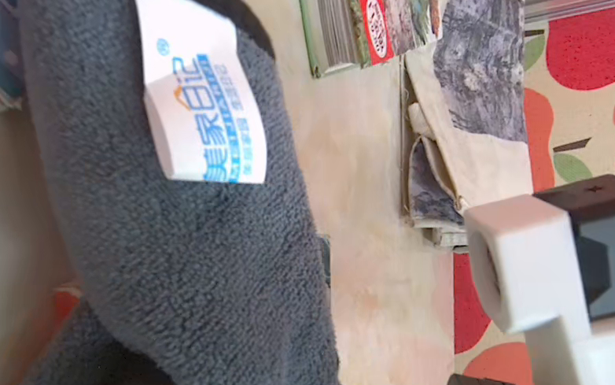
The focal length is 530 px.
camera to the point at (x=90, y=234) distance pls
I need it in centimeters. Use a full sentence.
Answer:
Relative to the camera, the point at (x=90, y=234) sits at a depth of 11.7 cm.
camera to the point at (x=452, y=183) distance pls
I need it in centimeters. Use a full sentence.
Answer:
Relative to the camera, the point at (x=452, y=183) sits at a depth of 46.2 cm.
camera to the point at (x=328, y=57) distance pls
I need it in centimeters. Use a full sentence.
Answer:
Relative to the camera, the point at (x=328, y=57) sits at a depth of 32.7 cm.
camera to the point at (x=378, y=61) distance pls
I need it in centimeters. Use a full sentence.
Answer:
Relative to the camera, the point at (x=378, y=61) sits at a depth of 34.2 cm.
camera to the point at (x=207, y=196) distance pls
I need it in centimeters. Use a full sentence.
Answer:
Relative to the camera, the point at (x=207, y=196) sits at a depth of 12.9 cm.
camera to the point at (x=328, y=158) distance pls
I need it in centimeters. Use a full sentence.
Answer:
Relative to the camera, the point at (x=328, y=158) sits at a depth of 34.5 cm.
